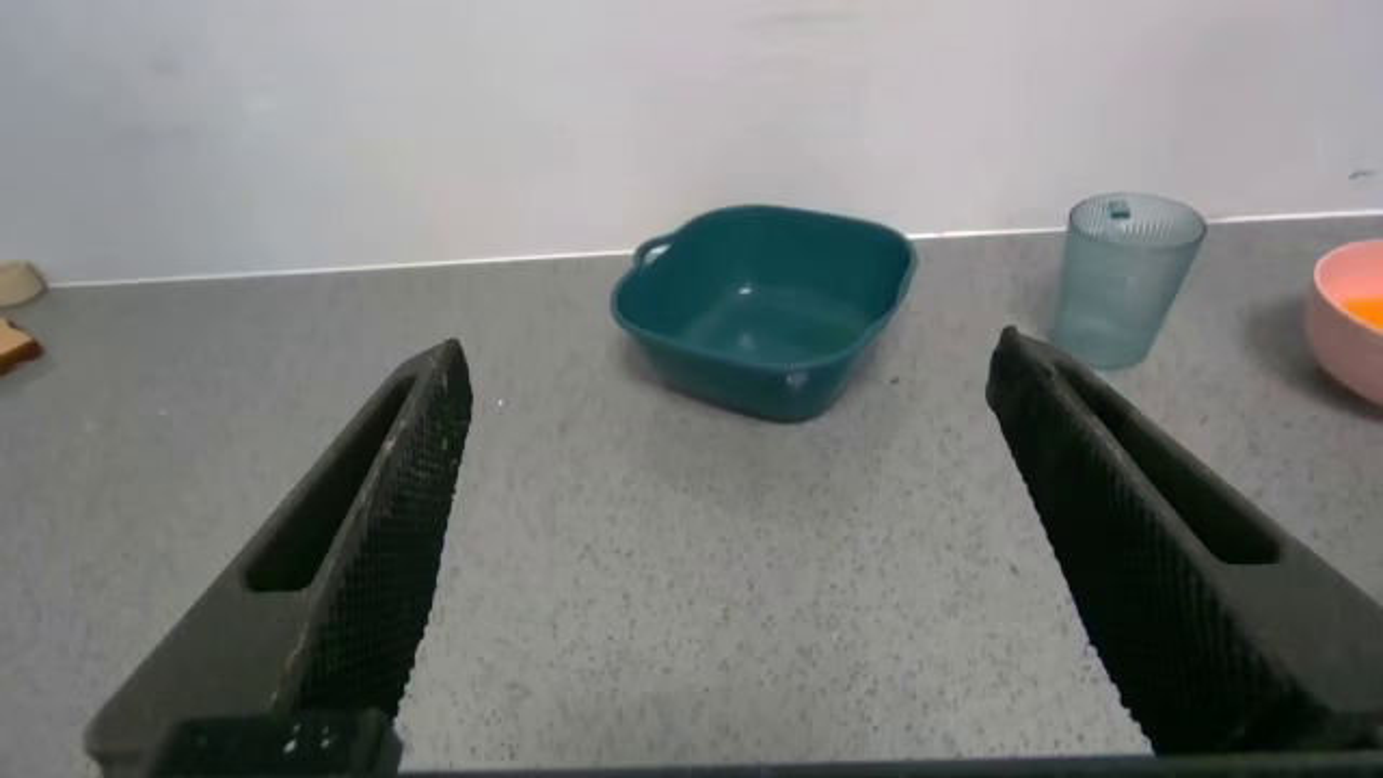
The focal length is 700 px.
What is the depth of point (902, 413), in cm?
52.2
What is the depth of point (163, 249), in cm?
82.0
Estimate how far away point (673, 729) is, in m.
0.37
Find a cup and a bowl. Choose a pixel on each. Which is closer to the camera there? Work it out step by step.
Cup: at (1126, 279), depth ≈ 47.5 cm
Bowl: at (1349, 318), depth ≈ 43.1 cm
Depths: 43.1 < 47.5
Closer to the camera: bowl
